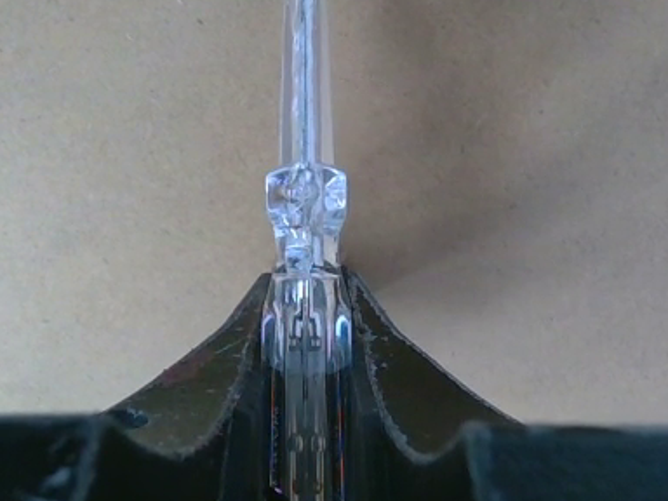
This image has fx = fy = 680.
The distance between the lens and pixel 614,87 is thirteen centimetres.
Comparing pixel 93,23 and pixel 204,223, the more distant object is pixel 204,223.
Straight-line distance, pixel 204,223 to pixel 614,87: nine centimetres.
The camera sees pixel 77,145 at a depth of fifteen centimetres.
